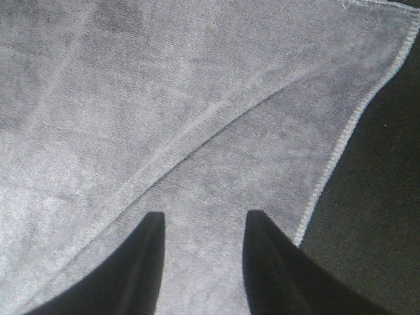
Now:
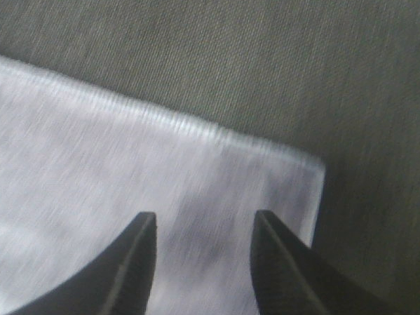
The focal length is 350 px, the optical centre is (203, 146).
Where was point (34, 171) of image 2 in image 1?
[213, 14]
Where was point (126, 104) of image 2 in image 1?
out of view
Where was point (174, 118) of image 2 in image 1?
out of view
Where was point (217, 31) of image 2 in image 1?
out of view
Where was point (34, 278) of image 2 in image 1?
[216, 76]
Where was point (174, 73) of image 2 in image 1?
out of view
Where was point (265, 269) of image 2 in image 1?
on the gripper
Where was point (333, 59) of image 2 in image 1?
out of view
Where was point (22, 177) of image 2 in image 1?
[206, 18]
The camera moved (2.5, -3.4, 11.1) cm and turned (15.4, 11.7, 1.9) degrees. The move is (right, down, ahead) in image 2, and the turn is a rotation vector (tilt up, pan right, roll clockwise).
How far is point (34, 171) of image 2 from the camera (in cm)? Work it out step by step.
Same point in image 1: (213, 14)
Lens distortion: small
With the camera's turn undone = (213, 14) rotated by (-15.4, -11.7, -1.9) degrees = (139, 114)
Disparity in x = 139 - 34 = 105 px
Pixels from centre = 139 - 203 = -64 px
Depth = (focal length × move right - pixels from centre × move ahead) / disparity = (350 × 2.5 - (-64) × 11.1) / 105 = (875 - (-710.4)) / 105 = 1585.4 / 105 = 15.1 cm
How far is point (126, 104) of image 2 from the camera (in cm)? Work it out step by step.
Same point in image 1: out of view, so can't triangulate
Estimated depth ≈ 15.7 cm
